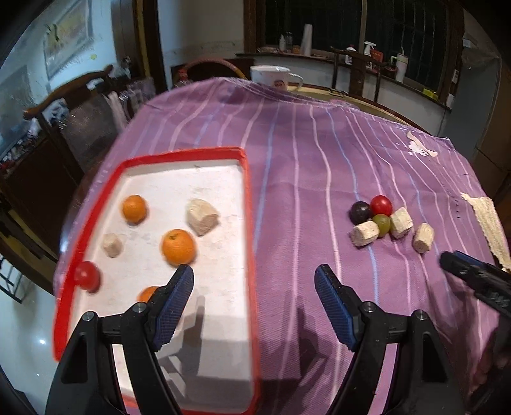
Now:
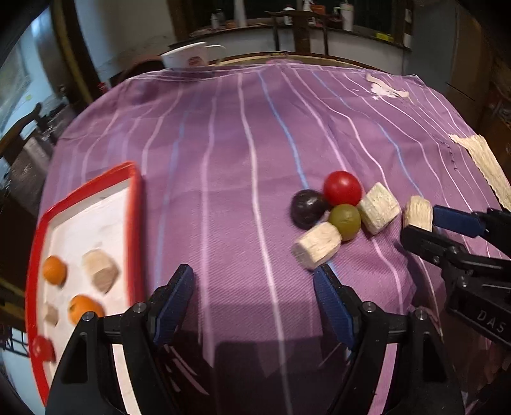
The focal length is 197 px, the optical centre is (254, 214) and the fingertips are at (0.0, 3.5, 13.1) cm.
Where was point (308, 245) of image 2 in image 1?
[362, 229]
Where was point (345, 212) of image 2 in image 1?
[382, 218]
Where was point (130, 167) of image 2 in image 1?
[240, 152]
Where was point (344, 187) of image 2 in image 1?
[383, 204]
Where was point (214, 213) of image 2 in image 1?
[302, 201]
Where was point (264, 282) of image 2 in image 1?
[332, 249]
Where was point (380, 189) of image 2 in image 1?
[403, 210]
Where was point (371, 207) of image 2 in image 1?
[397, 219]
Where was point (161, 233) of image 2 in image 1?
[261, 205]
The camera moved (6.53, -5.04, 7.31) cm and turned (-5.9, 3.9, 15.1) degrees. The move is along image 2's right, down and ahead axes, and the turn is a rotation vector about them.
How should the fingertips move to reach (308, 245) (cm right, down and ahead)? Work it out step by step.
Match in image 1: (362, 229)
Lens distortion: significant, but it mostly cancels in the depth
Without the rotation = (362, 229) rotated by (5.9, -3.9, -15.1) degrees = (343, 183)
Disparity in y = 183 - 245 = -62 px
Pixels from centre = 183 - 214 = -31 px
Depth = (focal length · move down - pixels from centre · move ahead) / disparity = (197 · (-5.04) - (-31) · 7.31) / (-62) = (-992.88 - (-226.61)) / (-62) = -766.27 / (-62) = 12.4 cm
Right of the camera = (x - centre x) · depth / focal length = (308 - 254) · 12.4 / 197 = 3.4 cm
Down from the camera = (y - centre y) · depth / focal length = (245 - 214) · 12.4 / 197 = 2.0 cm
From the fingertips = (right, down, depth) - fingertips = (3.4, 2.0, 12.4) - (0.0, 3.5, 13.1) = (3.4, -1.5, -0.7) cm
Is that point where the fingertips would close? maybe
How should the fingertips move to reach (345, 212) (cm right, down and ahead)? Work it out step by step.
Match in image 1: (382, 218)
Lens distortion: too large to triangulate
Depth by eye ≈ 12.3 cm
Right of the camera ≈ 6.1 cm
Down from the camera ≈ -0.1 cm
From the fingertips = (right, down, depth) - fingertips = (6.1, -0.1, 12.3) - (0.0, 3.5, 13.1) = (6.1, -3.6, -0.8) cm
Is that point where the fingertips would close? no
